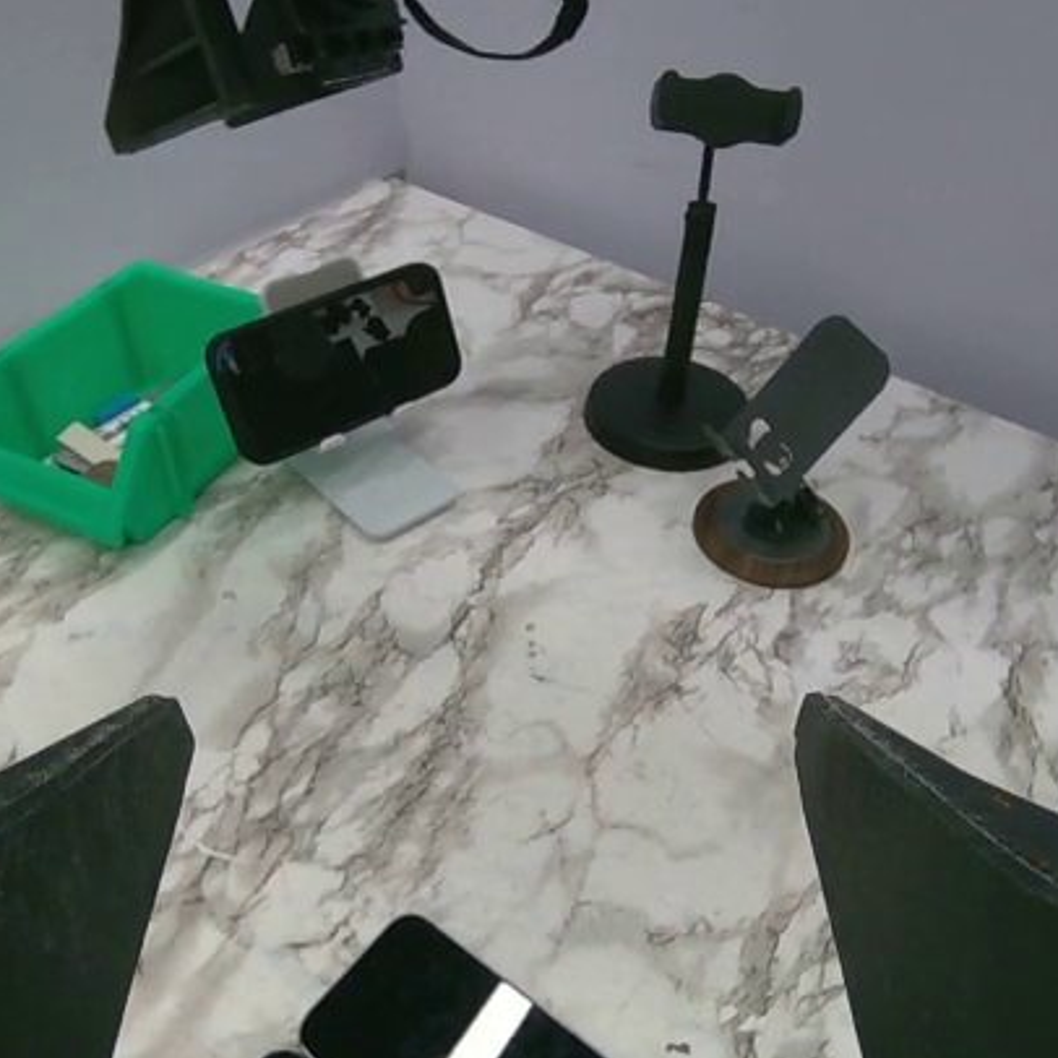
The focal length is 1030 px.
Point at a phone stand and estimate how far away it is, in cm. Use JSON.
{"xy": [764, 527], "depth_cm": 60.7}
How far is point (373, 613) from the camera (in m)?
0.56
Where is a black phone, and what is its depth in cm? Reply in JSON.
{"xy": [324, 368], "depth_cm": 57.2}
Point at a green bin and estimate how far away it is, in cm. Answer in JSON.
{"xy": [131, 337], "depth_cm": 66.3}
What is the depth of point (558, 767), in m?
0.50
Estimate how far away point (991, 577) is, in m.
0.61
